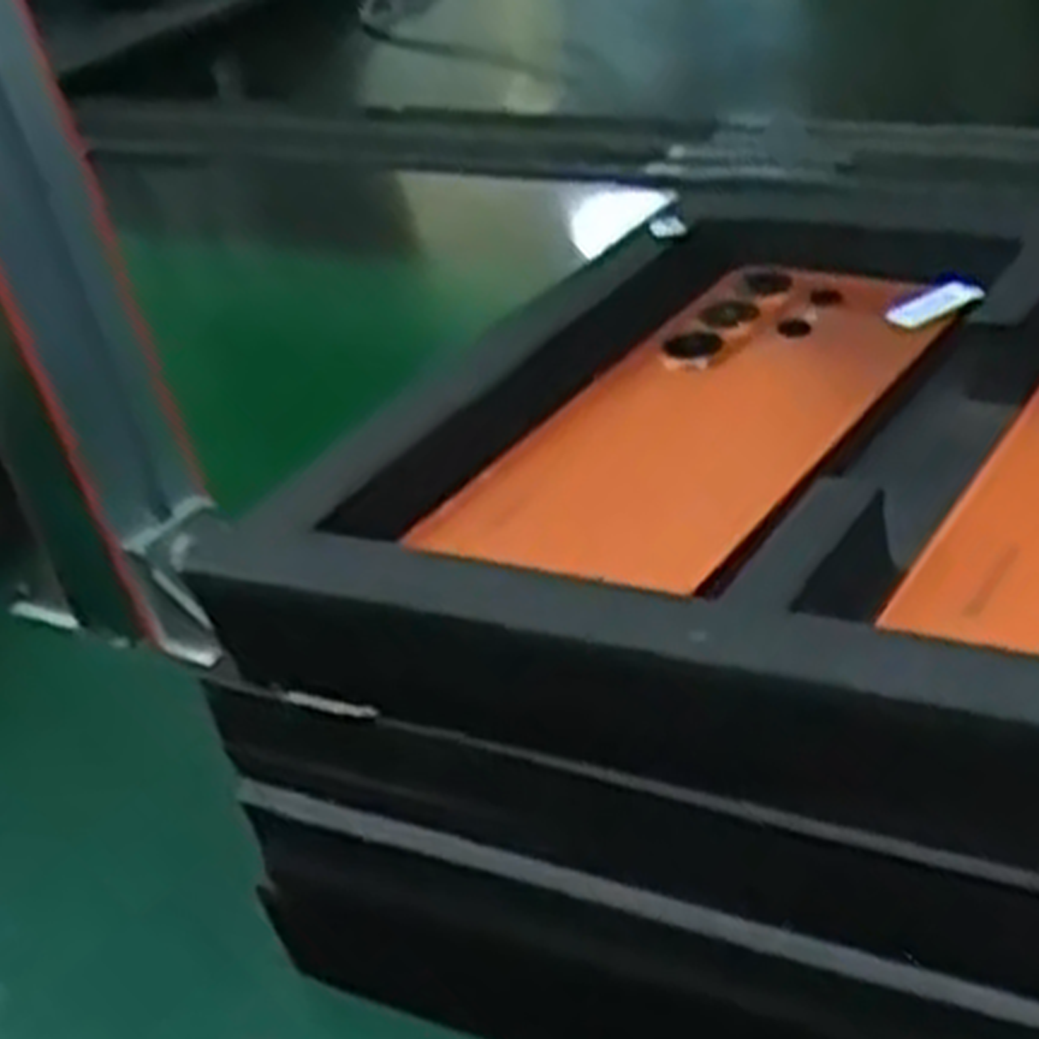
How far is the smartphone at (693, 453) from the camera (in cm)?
42.1
